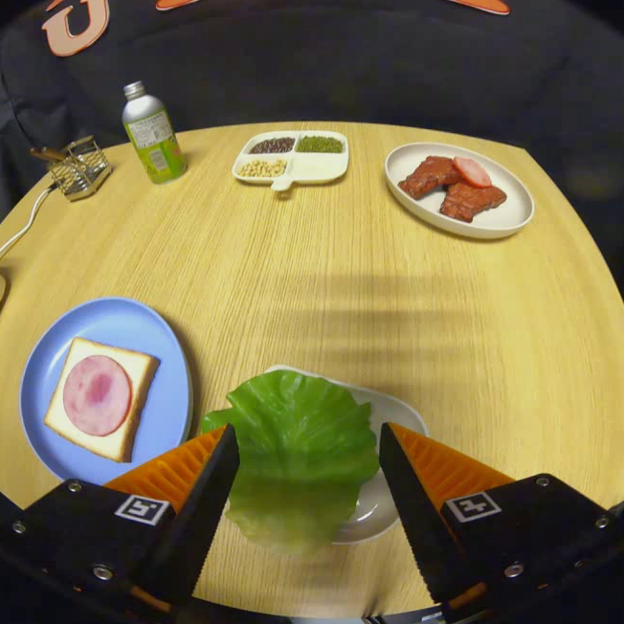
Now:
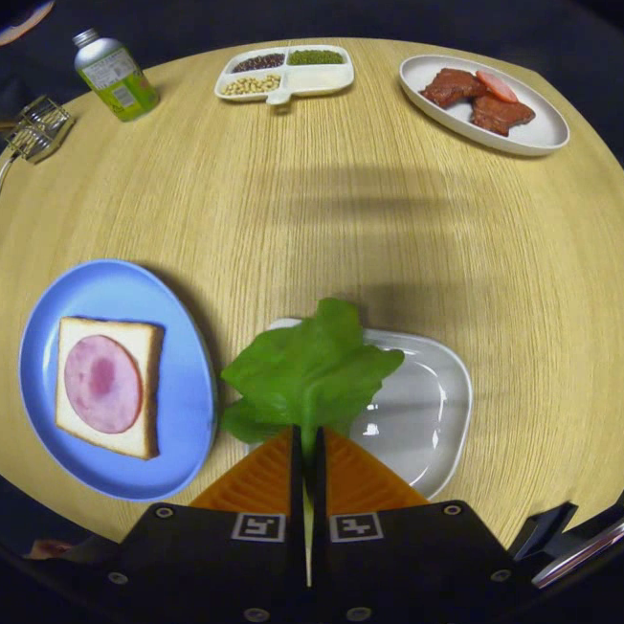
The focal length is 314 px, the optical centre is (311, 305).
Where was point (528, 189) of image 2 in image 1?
[484, 270]
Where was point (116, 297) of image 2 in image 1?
[125, 329]
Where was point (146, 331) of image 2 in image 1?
[144, 360]
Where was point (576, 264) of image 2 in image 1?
[525, 334]
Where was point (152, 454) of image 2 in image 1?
[125, 458]
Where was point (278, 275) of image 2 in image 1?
[257, 331]
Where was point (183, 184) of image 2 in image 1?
[195, 249]
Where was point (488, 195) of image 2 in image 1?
[444, 276]
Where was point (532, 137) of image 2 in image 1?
[498, 219]
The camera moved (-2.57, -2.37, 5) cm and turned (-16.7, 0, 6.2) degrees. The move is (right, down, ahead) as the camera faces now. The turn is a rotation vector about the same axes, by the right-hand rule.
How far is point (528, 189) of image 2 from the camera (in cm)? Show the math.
Same point in image 1: (484, 270)
Lens distortion: too large to triangulate
Depth by eye ≈ 21.9 cm
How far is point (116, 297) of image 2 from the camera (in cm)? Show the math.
Same point in image 1: (125, 329)
Lens distortion: too large to triangulate
Depth by eye ≈ 21.9 cm
